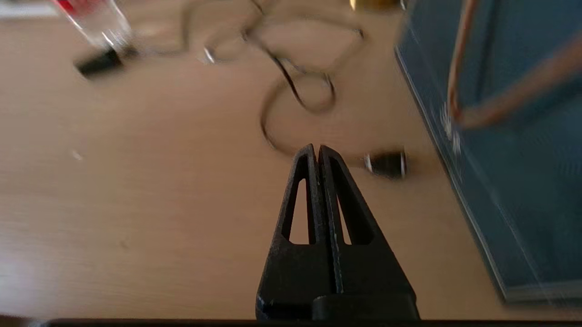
- the dark blue book or the chunky black plug in front: the dark blue book
- the chunky black plug measured width: 1.1 inches
- the chunky black plug length: 1.6 inches
